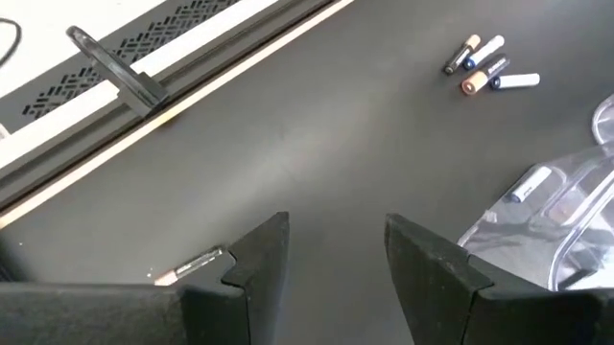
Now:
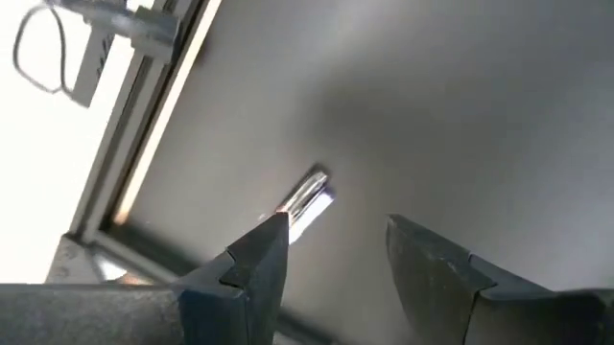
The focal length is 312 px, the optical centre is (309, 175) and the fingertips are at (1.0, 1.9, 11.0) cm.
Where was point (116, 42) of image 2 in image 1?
[105, 85]
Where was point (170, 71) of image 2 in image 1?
[135, 123]
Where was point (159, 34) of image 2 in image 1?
[146, 96]
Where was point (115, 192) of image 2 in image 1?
[10, 199]
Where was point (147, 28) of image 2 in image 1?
[139, 88]
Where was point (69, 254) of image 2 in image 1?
out of view
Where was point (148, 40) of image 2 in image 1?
[135, 95]
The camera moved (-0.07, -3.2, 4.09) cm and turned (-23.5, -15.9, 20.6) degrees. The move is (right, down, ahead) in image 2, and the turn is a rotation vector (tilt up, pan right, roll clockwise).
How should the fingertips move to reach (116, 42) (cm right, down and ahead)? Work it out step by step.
In image 1: (105, 85)
Lens distortion: small
Without the rotation = (105, 85) rotated by (23.5, 15.9, -20.6) degrees = (149, 21)
Parallax in x = 149 − 116 = 33 px
Pixels from centre = 149 − 309 = -160 px
Depth = (focal length × move right − pixels from centre × move ahead) / parallax = (312 × (-0.07) − (-160) × 4.09) / 33 = (-21.84 − (-654.4)) / 33 = 632.56 / 33 = 19.2 cm
Right of the camera ≈ -12.1 cm
Down from the camera ≈ -8.3 cm
From the fingertips = (right, down, depth) − fingertips = (-12.1, -8.3, 19.2) − (1.0, 1.9, 11.0) = (-13.1, -10.2, 8.2) cm
Between the fingers? no
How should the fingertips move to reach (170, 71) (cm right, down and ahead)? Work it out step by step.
In image 1: (135, 123)
Lens distortion: small, but the shift is too small to rely on once the turn is undone
Depth by eye ≈ 19.8 cm
Right of the camera = (x − centre x) × depth / focal length = (170 − 309) × 19.8 / 312 = -8.8 cm
Down from the camera = (y − centre y) × depth / focal length = (71 − 175) × 19.8 / 312 = -6.6 cm
From the fingertips = (right, down, depth) − fingertips = (-8.8, -6.6, 19.8) − (1.0, 1.9, 11.0) = (-9.8, -8.5, 8.8) cm
Between the fingers? no
